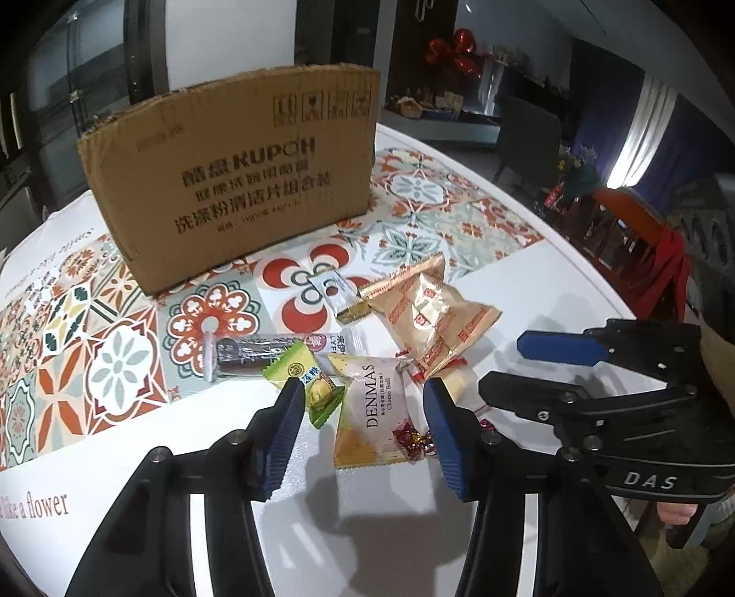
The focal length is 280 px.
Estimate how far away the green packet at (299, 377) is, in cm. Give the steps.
Real span ~ 3.8 cm
Opposite edges: (280, 355), (324, 406)
Span in pixels = sqrt((324 - 280)**2 + (406 - 355)**2) = 67 px
Distance from the camera = focal length * real span / span in pixels = 280 * 3.8 / 67 = 15.9 cm
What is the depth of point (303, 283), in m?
0.221
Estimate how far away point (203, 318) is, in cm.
19.2
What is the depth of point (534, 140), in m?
1.015
